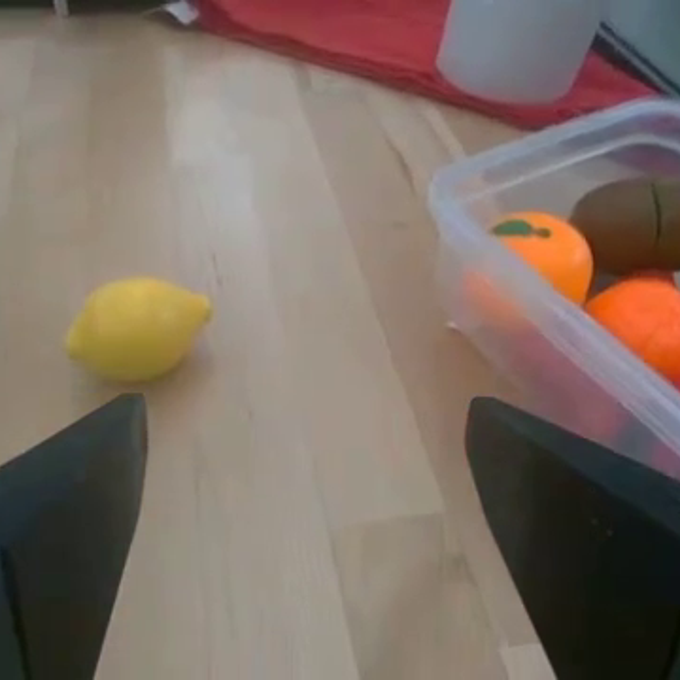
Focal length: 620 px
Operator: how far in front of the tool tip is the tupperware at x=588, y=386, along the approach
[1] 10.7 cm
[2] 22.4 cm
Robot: 1
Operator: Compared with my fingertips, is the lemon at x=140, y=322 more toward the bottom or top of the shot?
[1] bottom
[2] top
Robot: 2
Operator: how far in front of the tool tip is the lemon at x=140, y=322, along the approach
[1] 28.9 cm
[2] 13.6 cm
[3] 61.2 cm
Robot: 2
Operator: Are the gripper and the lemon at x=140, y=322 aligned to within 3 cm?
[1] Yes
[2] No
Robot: 2
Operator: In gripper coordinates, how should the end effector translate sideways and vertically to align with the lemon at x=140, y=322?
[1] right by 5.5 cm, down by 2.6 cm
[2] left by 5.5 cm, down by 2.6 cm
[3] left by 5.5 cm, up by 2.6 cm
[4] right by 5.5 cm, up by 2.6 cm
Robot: 2
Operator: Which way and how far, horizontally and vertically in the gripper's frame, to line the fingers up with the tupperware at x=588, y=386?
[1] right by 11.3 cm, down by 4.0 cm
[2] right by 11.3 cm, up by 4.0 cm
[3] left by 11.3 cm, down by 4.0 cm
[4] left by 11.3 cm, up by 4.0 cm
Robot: 1
